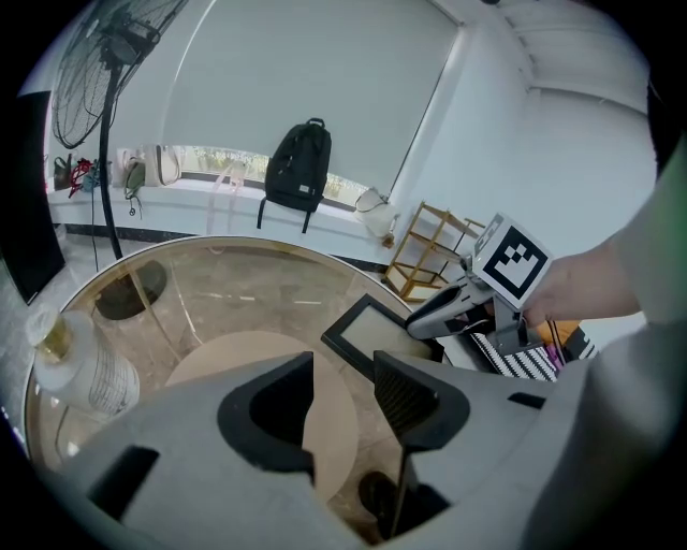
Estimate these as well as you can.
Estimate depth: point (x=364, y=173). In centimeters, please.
108.5 centimeters
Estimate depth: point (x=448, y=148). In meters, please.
0.881 meters
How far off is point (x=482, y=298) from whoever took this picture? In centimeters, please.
13.5 centimeters
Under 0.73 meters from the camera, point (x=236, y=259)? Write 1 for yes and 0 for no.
1
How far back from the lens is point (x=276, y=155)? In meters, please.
0.754 meters
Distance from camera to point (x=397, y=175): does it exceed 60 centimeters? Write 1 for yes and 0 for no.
1
